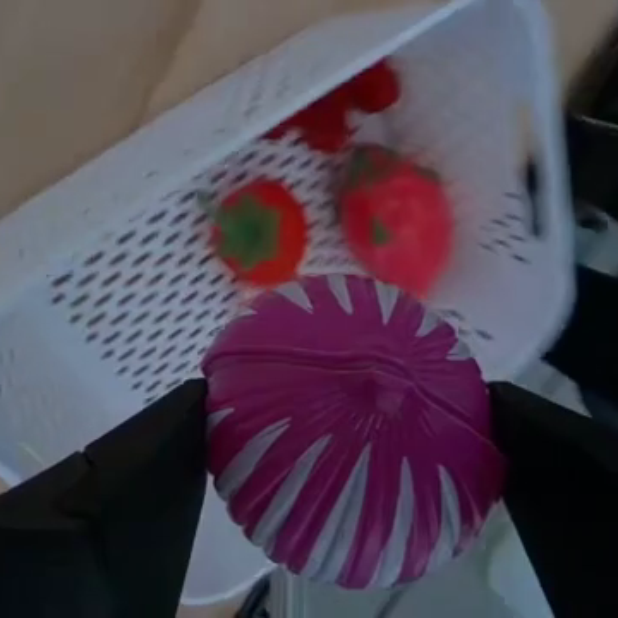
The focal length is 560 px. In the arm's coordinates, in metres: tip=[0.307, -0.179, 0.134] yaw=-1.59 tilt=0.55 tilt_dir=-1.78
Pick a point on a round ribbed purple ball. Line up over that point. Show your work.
Round ribbed purple ball: at (349, 431)
Going straight down, the gripper lands at: (348, 411)
Error right in the image ≈ -0.012 m
Error up in the image ≈ 0.010 m, ignoring height (the point only appears below the landing spot because of the viewpoint)
Image right, in the arm's axes = (cos(yaw), sin(yaw)) = (cos(-1.59), sin(-1.59)) = (-0.019, -1.000)
Image up, in the arm's axes = (-sin(yaw), cos(yaw)) = (1.000, -0.019)
Move = error right × image right + error up × image up = -0.012 × (-0.019, -1.000) + 0.010 × (1.000, -0.019) = (0.010, 0.012) m
Target = tip + move = (0.307, -0.179) + (0.010, 0.012) = (0.317, -0.167) m
Length of the move = √(0.010² + 0.012²) = 0.016 m
Already lined up (within 0.02 m)? 0.016 < 0.02, so yes
